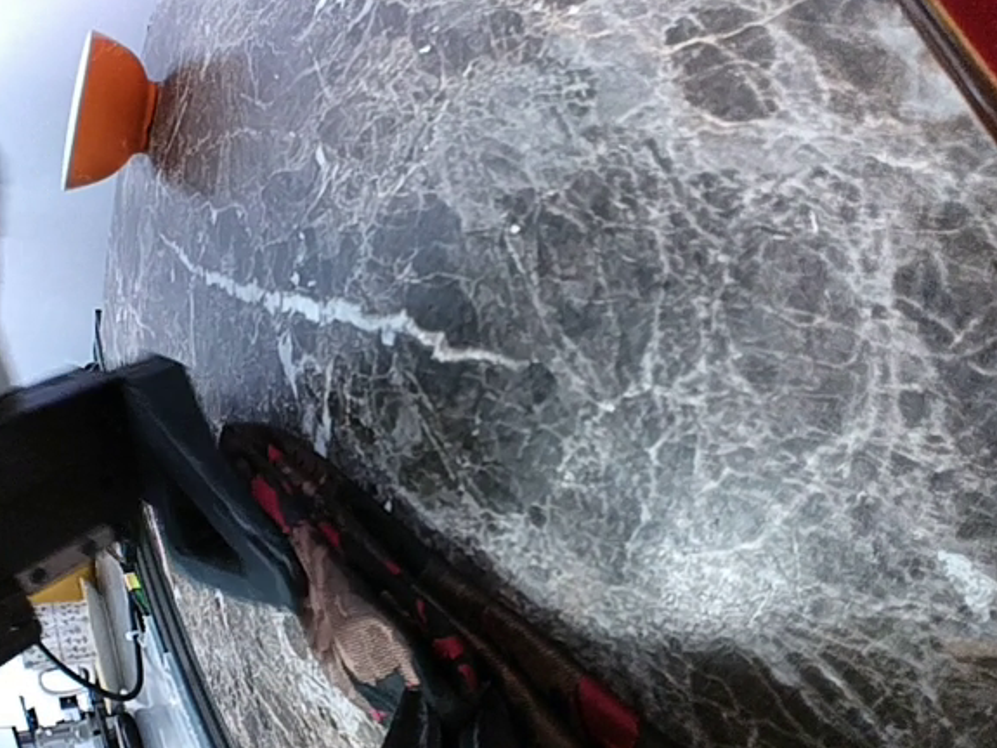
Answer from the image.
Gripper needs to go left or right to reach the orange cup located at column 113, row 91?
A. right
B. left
B
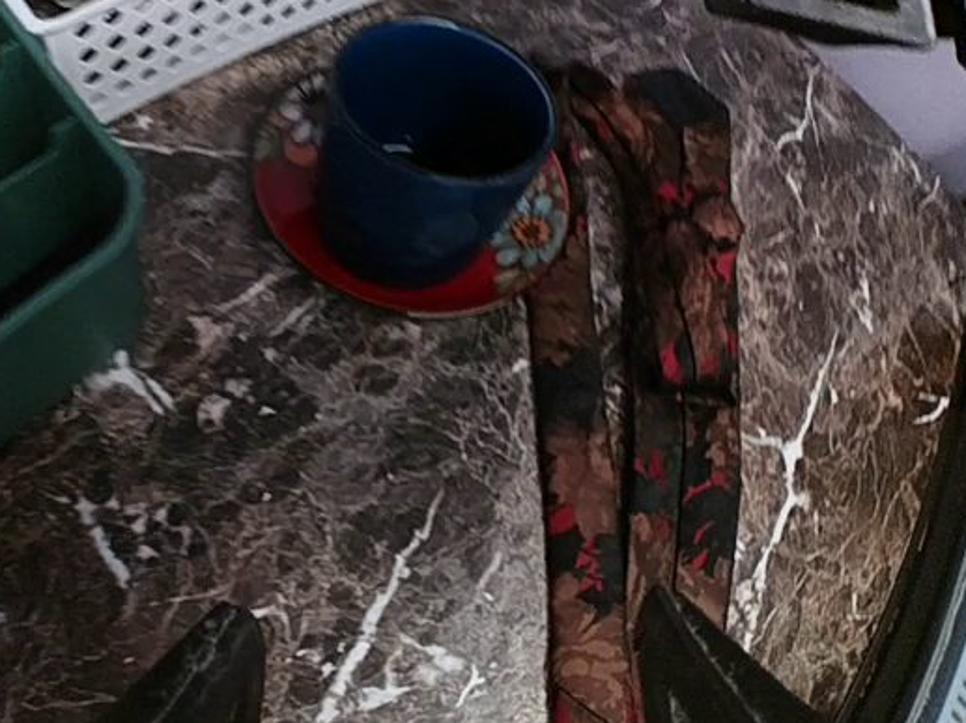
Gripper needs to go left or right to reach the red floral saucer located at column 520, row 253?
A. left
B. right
B
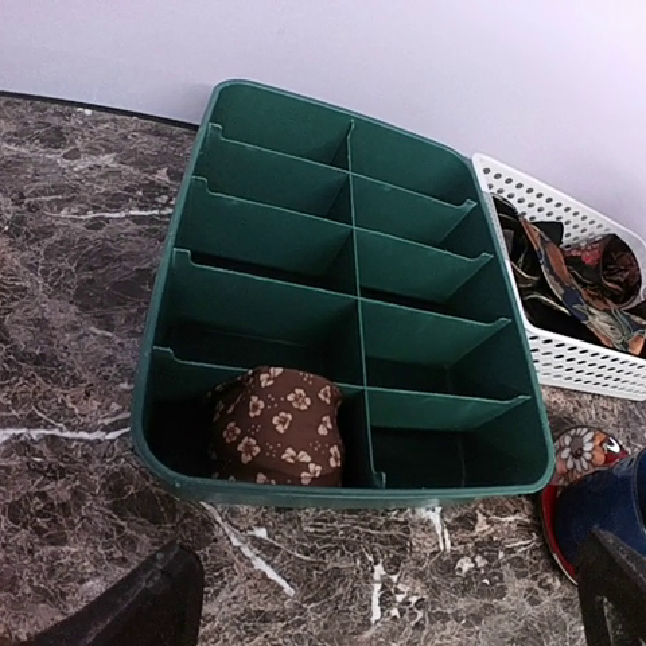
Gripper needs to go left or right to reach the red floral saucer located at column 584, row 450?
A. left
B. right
B
